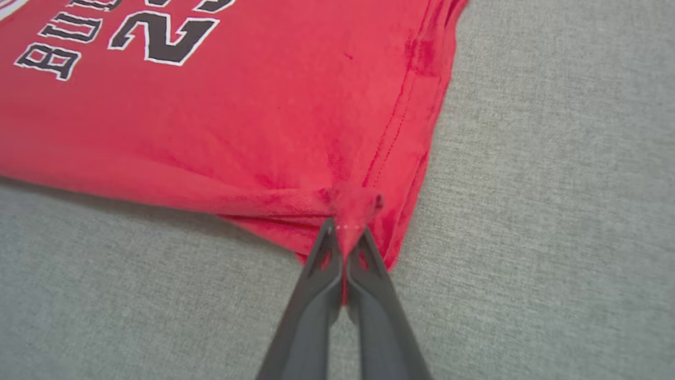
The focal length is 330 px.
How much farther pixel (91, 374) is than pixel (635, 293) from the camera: 2.2 centimetres.
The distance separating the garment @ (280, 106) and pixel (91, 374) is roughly 15.5 centimetres.
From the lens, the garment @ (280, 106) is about 17.0 centimetres away.
